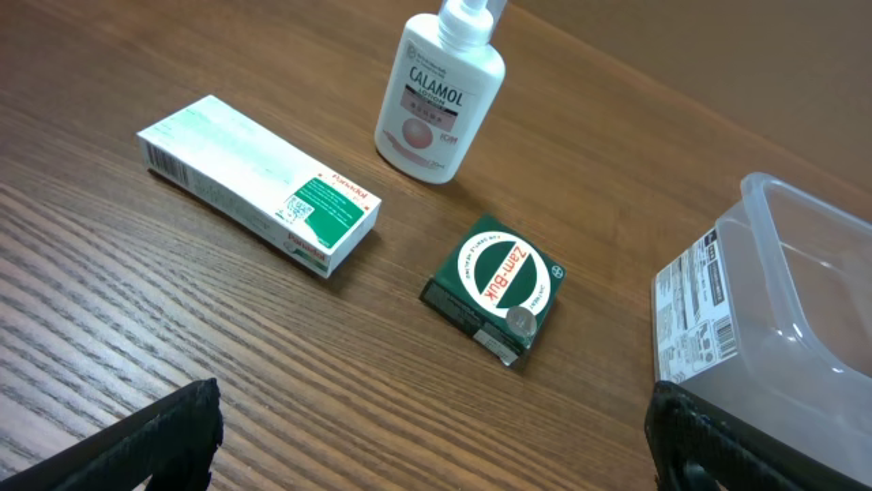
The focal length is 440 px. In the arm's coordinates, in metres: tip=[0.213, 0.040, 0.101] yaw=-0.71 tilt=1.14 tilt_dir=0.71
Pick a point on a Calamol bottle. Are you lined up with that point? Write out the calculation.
Calamol bottle: pixel (450, 67)
Spot straight below the gripper: (344, 488)
Gap right in the image ≈ 0.017 m
Gap up in the image ≈ 0.191 m
Image right, in the arm's axes = (cos(yaw), sin(yaw)) = (cos(-0.71), sin(-0.71)) = (0.758, -0.652)
Image up, in the arm's axes = (-sin(yaw), cos(yaw)) = (0.652, 0.758)
Move = gap right · image right + gap up · image up = 0.017 · (0.758, -0.652) + 0.191 · (0.652, 0.758) = (0.137, 0.134) m
New position = tip + move = (0.213, 0.040) + (0.137, 0.134) = (0.350, 0.174) m
Length of the move = √(0.137² + 0.134²) = 0.192 m
Lined up (within 0.02 m)? 0.192 ≥ 0.02, so no
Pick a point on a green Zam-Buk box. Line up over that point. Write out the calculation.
Green Zam-Buk box: pixel (492, 288)
Spot straight below the gripper: (344, 488)
Gap right in the image ≈ 0.063 m
Gap up in the image ≈ 0.097 m
Image right, in the arm's axes = (cos(yaw), sin(yaw)) = (cos(-0.71), sin(-0.71)) = (0.758, -0.652)
Image up, in the arm's axes = (-sin(yaw), cos(yaw)) = (0.652, 0.758)
Move = gap right · image right + gap up · image up = 0.063 · (0.758, -0.652) + 0.097 · (0.652, 0.758) = (0.111, 0.032) m
New position = tip + move = (0.213, 0.040) + (0.111, 0.032) = (0.324, 0.072) m
Length of the move = √(0.111² + 0.032²) = 0.116 m
Lined up already (within 0.02 m)? 0.116 ≥ 0.02, so no
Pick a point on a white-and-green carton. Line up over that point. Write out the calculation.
White-and-green carton: pixel (210, 149)
Spot straight below the gripper: (344, 488)
Gap right in the image ≈ -0.095 m
Gap up in the image ≈ 0.149 m
Image right, in the arm's axes = (cos(yaw), sin(yaw)) = (cos(-0.71), sin(-0.71)) = (0.758, -0.652)
Image up, in the arm's axes = (-sin(yaw), cos(yaw)) = (0.652, 0.758)
Move = gap right · image right + gap up · image up = -0.095 · (0.758, -0.652) + 0.149 · (0.652, 0.758) = (0.025, 0.175) m
New position = tip + move = (0.213, 0.040) + (0.025, 0.175) = (0.238, 0.215) m
Length of the move = √(0.025² + 0.175²) = 0.177 m
Lined up already (within 0.02 m)? 0.177 ≥ 0.02, so no
